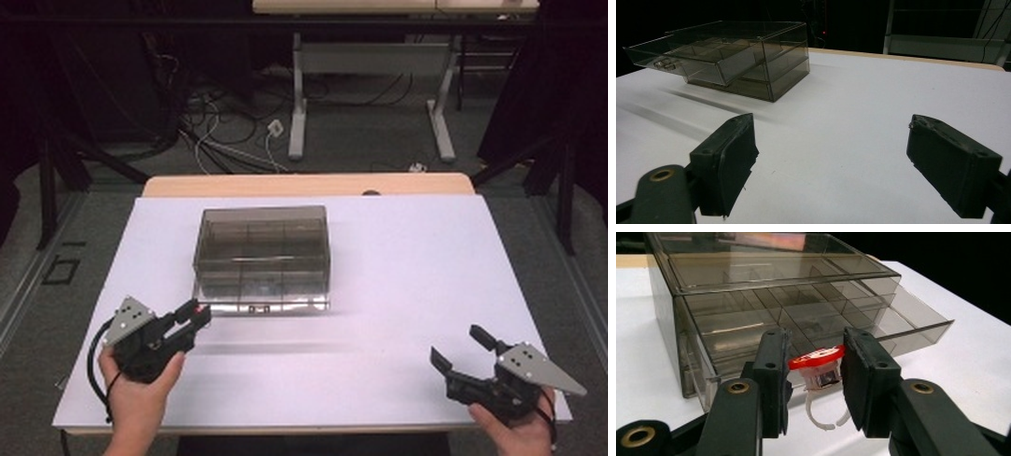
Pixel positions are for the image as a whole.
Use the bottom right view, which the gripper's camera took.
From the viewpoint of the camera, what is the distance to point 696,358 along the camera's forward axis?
0.511ft

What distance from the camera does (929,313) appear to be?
0.845 ft

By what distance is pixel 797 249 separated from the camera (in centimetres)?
31.7

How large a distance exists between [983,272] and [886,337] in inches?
37.23

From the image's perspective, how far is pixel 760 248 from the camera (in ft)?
0.95

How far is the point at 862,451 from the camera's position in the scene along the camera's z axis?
0.731 feet

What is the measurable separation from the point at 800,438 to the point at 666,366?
0.479 feet

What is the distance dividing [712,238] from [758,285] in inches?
4.33

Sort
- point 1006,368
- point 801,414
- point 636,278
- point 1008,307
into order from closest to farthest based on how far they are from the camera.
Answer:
1. point 801,414
2. point 636,278
3. point 1006,368
4. point 1008,307

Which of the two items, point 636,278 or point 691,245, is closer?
point 691,245

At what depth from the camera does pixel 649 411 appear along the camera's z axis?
0.652ft

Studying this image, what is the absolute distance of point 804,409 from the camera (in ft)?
0.79

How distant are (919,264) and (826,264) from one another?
0.97 meters

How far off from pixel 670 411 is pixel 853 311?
193mm

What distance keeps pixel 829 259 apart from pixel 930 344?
0.515 feet

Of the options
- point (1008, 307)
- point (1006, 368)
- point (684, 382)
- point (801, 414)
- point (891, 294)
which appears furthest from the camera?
point (1008, 307)

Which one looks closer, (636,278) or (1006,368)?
(636,278)

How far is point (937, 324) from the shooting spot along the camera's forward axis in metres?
0.23

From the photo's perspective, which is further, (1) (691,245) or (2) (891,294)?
(2) (891,294)

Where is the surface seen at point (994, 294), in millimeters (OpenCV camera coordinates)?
(615, -170, 905)

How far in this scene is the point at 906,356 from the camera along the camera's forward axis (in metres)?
0.36

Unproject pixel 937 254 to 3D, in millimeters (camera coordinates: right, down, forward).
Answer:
(500, -366, 1071)

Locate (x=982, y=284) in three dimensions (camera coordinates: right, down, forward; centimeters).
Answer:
(59.1, -20.9, 93.5)
